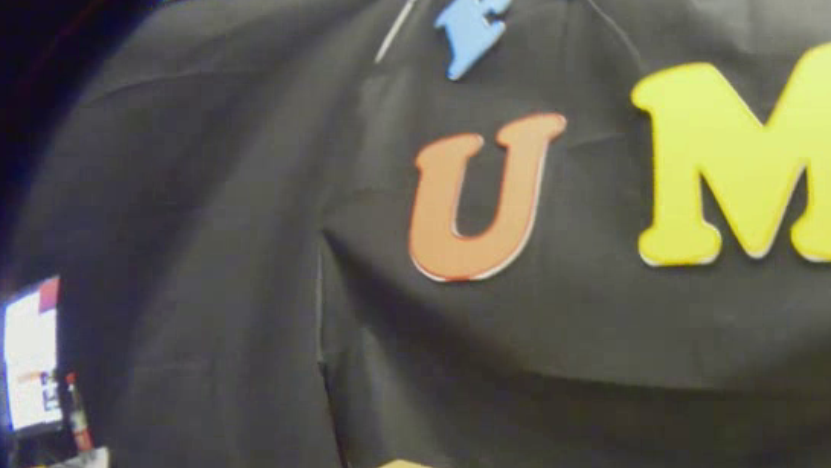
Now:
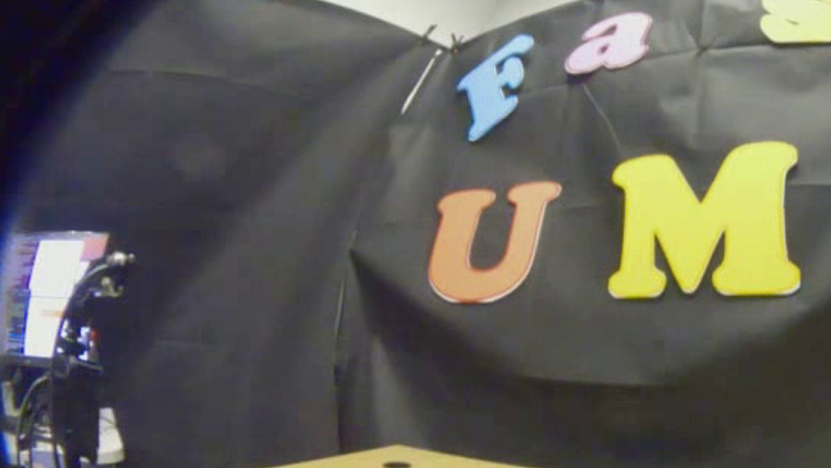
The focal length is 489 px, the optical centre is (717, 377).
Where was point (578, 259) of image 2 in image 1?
[595, 213]
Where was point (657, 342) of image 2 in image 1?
[716, 329]
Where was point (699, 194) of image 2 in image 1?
[761, 114]
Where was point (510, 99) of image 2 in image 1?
[495, 26]
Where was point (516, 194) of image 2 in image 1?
[508, 134]
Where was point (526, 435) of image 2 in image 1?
[551, 449]
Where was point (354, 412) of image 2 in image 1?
[353, 420]
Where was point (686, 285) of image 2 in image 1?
[753, 246]
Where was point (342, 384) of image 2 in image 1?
[334, 387]
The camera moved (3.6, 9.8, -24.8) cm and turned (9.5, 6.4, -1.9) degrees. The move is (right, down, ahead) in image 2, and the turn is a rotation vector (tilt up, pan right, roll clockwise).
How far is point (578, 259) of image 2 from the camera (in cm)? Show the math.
Match in image 1: (595, 213)
Lens distortion: too large to triangulate
Estimated depth ≈ 86.1 cm
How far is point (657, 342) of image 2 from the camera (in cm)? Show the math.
Match in image 1: (716, 329)
Lens distortion: small
With the camera's turn undone = (716, 329) rotated by (-9.5, -6.4, 1.9) degrees = (661, 409)
Shift in y = 409 − 342 = 67 px
Pixels from centre = 409 − 377 = 32 px
Depth = (focal length × move down − pixels from centre × move ahead) ÷ shift = (489 × 9.8 − 32 × (-24.8)) ÷ 67 = (4792.2 − (-793.6)) ÷ 67 = 5585.8 ÷ 67 = 83.4 cm
